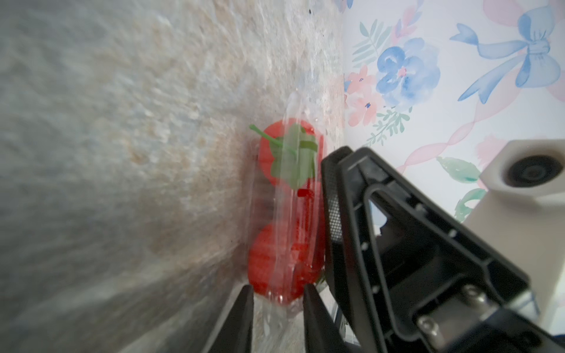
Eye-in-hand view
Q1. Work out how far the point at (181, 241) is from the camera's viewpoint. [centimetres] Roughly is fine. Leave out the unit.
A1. 8

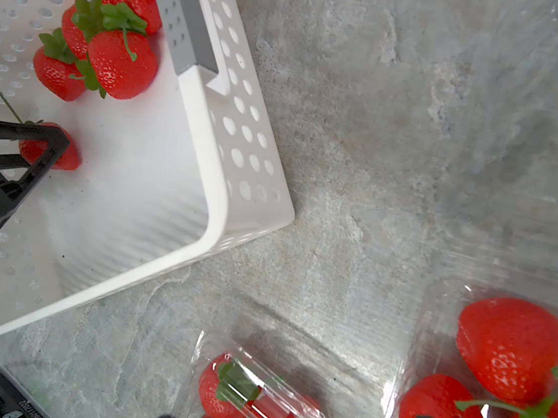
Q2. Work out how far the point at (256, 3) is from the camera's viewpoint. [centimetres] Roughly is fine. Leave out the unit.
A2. 22

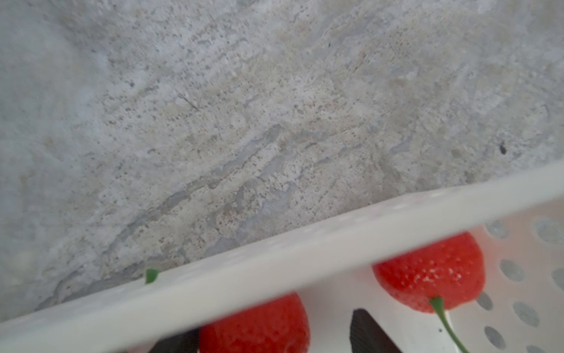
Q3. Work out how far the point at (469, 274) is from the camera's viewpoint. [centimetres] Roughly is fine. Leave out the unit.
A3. 9

